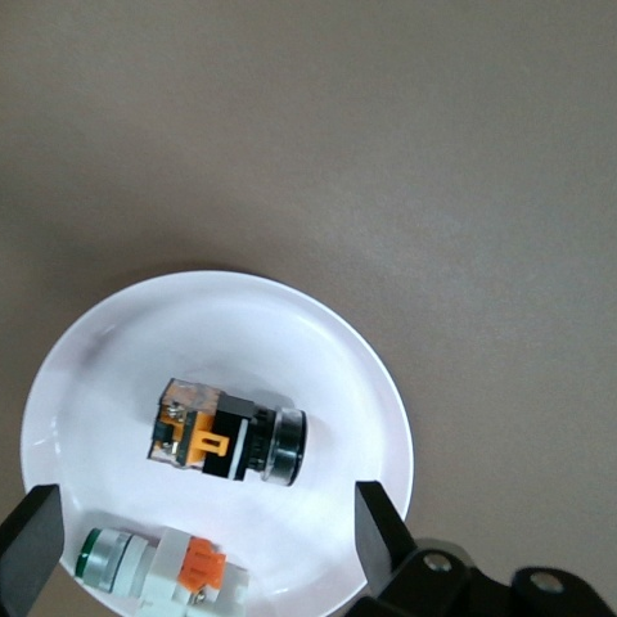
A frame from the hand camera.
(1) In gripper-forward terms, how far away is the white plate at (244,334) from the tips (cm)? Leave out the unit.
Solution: 7.6
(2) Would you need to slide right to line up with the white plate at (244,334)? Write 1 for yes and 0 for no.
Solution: 1
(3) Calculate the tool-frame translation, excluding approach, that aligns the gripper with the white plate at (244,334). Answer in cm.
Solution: 1.3 right; 4.0 up
